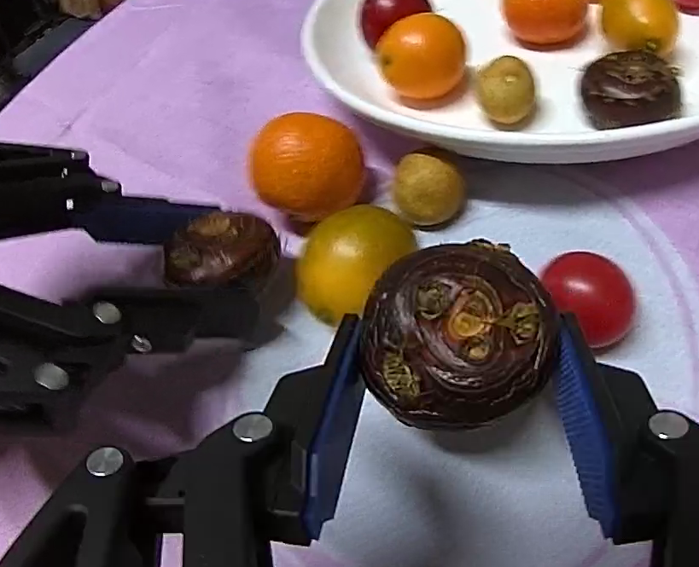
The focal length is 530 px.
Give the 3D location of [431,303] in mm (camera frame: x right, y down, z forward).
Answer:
(17, 4, 110)

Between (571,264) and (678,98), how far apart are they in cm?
8.5

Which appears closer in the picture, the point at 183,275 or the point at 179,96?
the point at 183,275

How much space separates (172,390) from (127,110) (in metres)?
0.213

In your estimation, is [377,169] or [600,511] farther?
[377,169]

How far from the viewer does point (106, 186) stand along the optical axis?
0.177 metres

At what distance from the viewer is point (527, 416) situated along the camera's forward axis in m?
0.141

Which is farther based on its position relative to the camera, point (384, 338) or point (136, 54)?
point (136, 54)

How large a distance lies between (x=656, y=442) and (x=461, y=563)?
76mm

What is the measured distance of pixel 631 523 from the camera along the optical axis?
0.211 feet

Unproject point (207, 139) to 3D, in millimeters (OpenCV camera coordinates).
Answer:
(-77, -73, 265)

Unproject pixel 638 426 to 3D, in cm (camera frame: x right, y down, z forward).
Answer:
(4.7, 2.6, 7.7)

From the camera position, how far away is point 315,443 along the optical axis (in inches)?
3.33

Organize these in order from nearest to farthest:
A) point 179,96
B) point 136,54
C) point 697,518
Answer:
point 697,518 → point 179,96 → point 136,54

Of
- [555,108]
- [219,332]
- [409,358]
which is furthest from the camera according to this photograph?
[555,108]

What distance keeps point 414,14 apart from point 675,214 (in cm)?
14.7

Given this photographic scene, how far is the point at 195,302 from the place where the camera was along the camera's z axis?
15.2cm

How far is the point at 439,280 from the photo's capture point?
0.112 meters

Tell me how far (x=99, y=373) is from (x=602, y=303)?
13.5 centimetres

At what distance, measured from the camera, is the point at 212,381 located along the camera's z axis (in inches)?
7.11

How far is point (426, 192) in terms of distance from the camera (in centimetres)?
17.7

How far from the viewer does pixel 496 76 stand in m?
0.181
